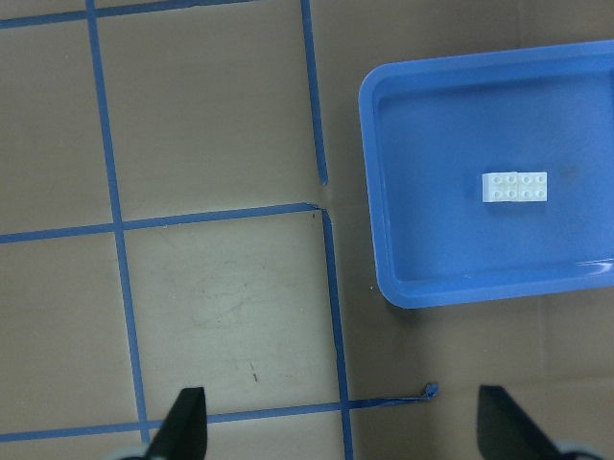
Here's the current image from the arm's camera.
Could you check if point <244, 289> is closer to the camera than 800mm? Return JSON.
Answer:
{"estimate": true}
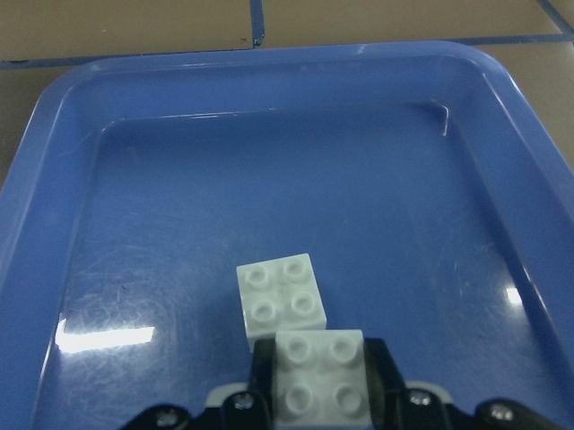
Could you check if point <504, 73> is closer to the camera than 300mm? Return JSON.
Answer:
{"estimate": true}
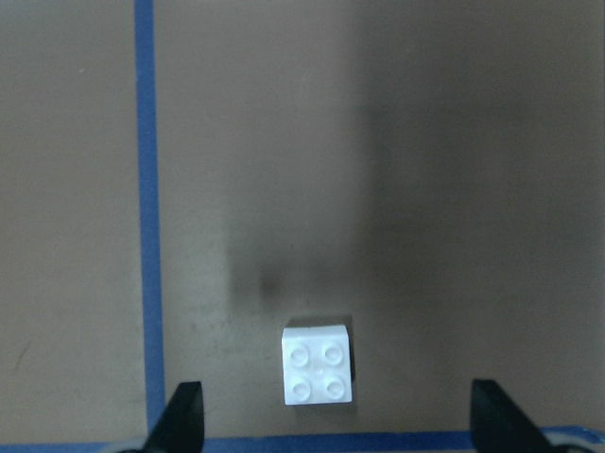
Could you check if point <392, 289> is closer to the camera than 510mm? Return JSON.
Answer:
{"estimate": true}
